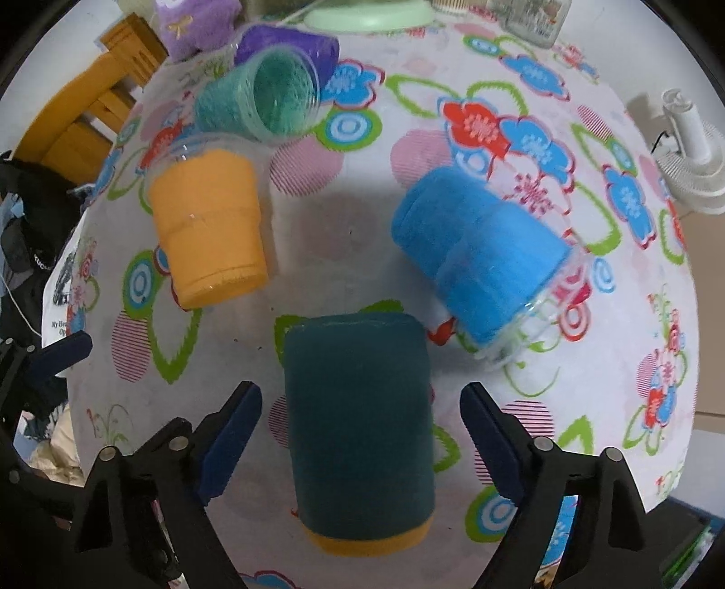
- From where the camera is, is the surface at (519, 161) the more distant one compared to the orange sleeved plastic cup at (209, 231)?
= Yes.
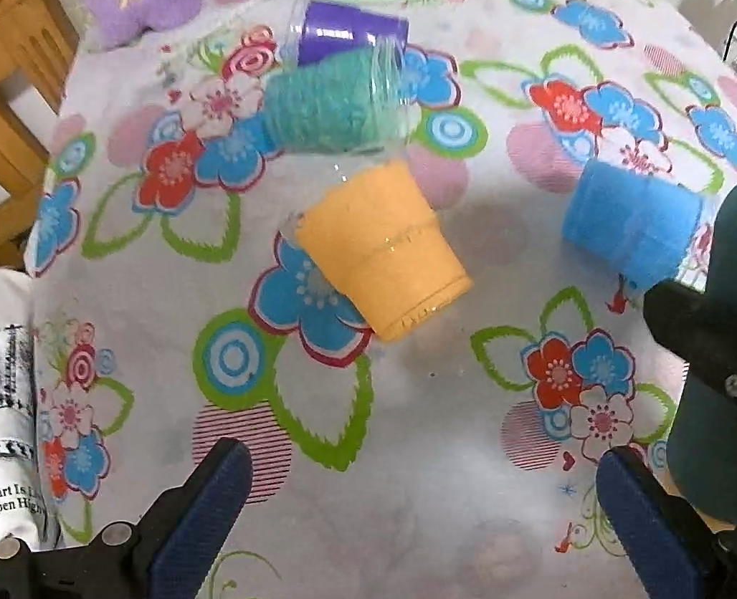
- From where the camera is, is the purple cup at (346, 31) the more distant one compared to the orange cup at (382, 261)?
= Yes.
